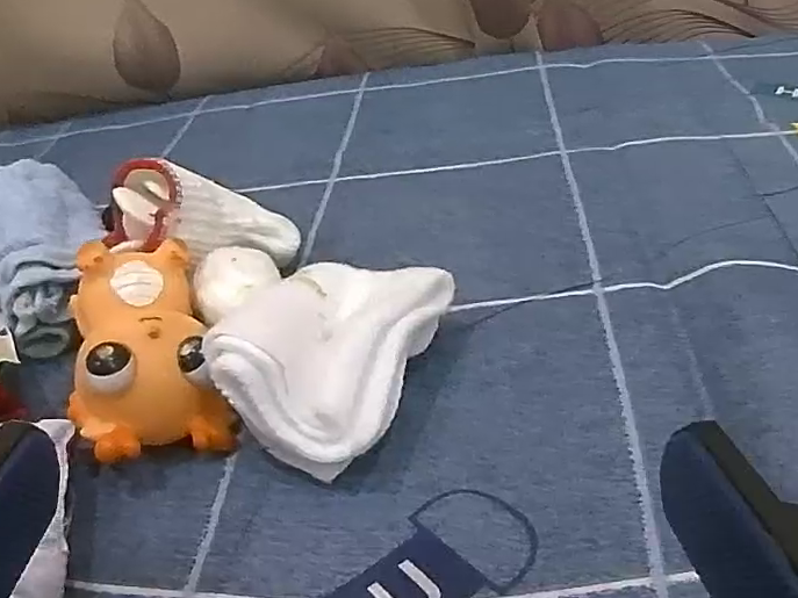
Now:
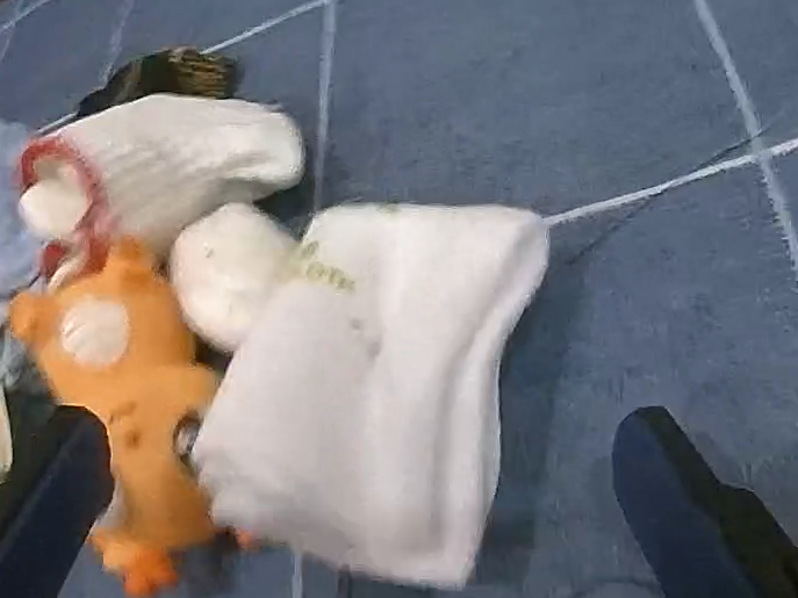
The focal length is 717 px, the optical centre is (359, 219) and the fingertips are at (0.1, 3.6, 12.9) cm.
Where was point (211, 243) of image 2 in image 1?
[237, 255]
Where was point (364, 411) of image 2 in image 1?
[315, 358]
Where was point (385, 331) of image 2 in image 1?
[338, 324]
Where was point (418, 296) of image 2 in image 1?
[365, 306]
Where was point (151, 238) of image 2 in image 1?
[192, 246]
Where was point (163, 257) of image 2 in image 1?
[197, 258]
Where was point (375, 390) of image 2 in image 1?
[324, 352]
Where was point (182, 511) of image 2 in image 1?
[165, 396]
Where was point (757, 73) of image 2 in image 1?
[606, 252]
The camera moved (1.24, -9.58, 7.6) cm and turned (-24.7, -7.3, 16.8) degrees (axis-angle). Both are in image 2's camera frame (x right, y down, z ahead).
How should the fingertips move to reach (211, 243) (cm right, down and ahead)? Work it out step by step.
In image 1: (237, 255)
Lens distortion: small
Corrected for the turn = (237, 255) rotated by (24.7, 7.3, -16.8) degrees = (294, -39)
Shift in y = -39 - 243 = -282 px
Pixels from centre = -39 - 219 = -258 px
Depth = (focal length * move down - pixels from centre * move ahead) / shift = (717 * (-9.58) - (-258) * 7.6) / (-282) = (-6868.86 - (-1960.8)) / (-282) = -4908.06 / (-282) = 17.4 cm
Right of the camera = (x - centre x) * depth / focal length = (211 - 359) * 17.4 / 717 = -3.6 cm
Down from the camera = (y - centre y) * depth / focal length = (243 - 219) * 17.4 / 717 = 0.6 cm
Offset = (right, down, depth) - fingertips = (-3.6, 0.6, 17.4) - (0.1, 3.6, 12.9) = (-3.7, -3.0, 4.5) cm
If I closed now, would that point be between the fingertips? no
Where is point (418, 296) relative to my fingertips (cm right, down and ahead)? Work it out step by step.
In image 1: (365, 306)
Lens distortion: small
Corrected for the turn = (365, 306) rotated by (24.7, 7.3, -16.8) degrees = (438, -28)
Shift in y = -28 - 296 = -324 px
Pixels from centre = -28 - 219 = -247 px
Depth = (focal length * move down - pixels from centre * move ahead) / shift = (717 * (-9.58) - (-247) * 7.6) / (-324) = (-6868.86 - (-1877.2)) / (-324) = -4991.66 / (-324) = 15.4 cm
Right of the camera = (x - centre x) * depth / focal length = (418 - 359) * 15.4 / 717 = 1.3 cm
Down from the camera = (y - centre y) * depth / focal length = (296 - 219) * 15.4 / 717 = 1.7 cm
Offset = (right, down, depth) - fingertips = (1.3, 1.7, 15.4) - (0.1, 3.6, 12.9) = (1.2, -1.9, 2.5) cm
If I closed now, would that point be between the fingertips? no
